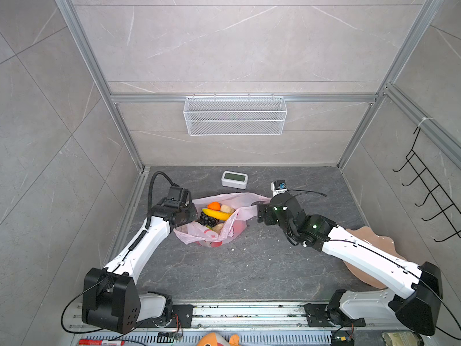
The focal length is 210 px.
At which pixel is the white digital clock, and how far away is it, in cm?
(233, 180), 110.7 cm
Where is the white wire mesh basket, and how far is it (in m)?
(201, 120), 0.899 m
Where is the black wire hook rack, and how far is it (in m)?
(413, 165), 0.784 m
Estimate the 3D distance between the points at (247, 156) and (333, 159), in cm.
51.1
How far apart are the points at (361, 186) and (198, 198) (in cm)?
85.7
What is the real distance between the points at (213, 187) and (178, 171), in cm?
23.9
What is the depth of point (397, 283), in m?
0.42
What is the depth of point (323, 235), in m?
0.51
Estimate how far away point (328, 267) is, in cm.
86.6
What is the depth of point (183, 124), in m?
0.91
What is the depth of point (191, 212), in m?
0.77
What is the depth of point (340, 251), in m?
0.49
